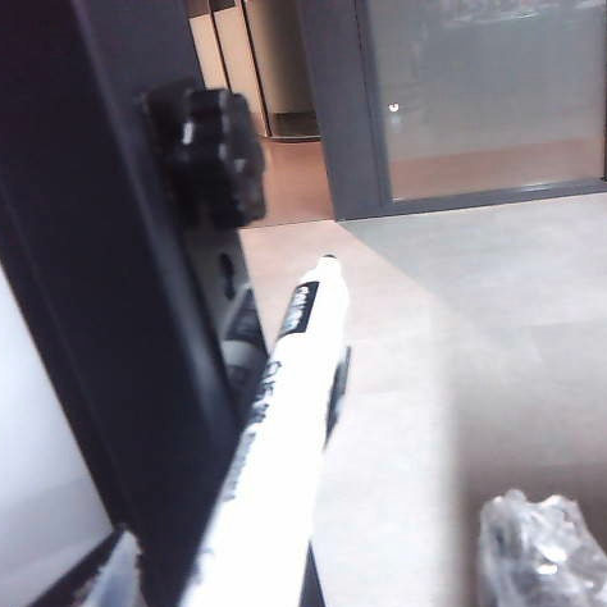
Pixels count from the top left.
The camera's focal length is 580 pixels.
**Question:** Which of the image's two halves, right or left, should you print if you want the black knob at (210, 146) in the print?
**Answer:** left

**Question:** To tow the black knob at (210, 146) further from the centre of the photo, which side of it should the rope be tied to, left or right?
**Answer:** left

